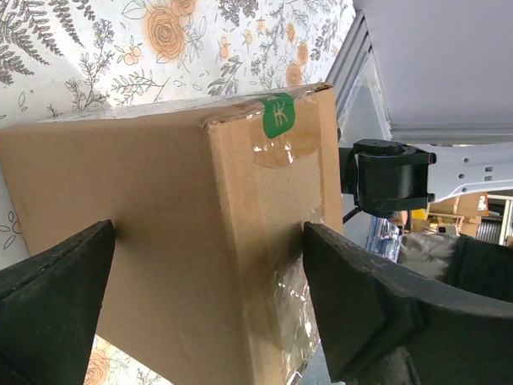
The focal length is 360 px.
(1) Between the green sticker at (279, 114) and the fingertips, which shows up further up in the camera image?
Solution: In the camera image, the green sticker at (279, 114) appears further up.
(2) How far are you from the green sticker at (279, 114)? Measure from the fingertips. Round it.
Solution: 2 inches in a straight line.
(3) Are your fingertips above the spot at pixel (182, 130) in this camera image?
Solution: No.
